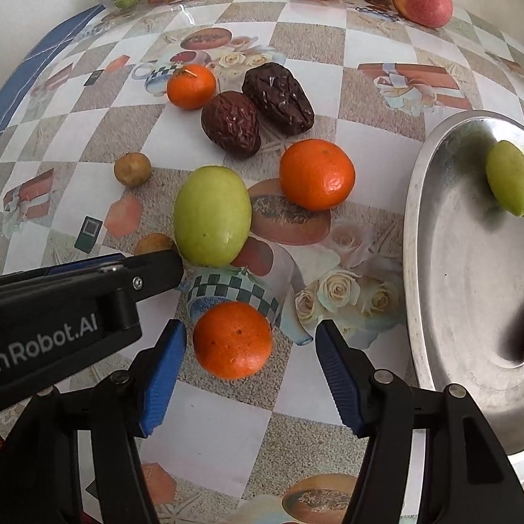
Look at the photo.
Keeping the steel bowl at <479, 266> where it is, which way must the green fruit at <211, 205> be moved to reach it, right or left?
right

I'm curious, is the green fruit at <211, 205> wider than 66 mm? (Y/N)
N

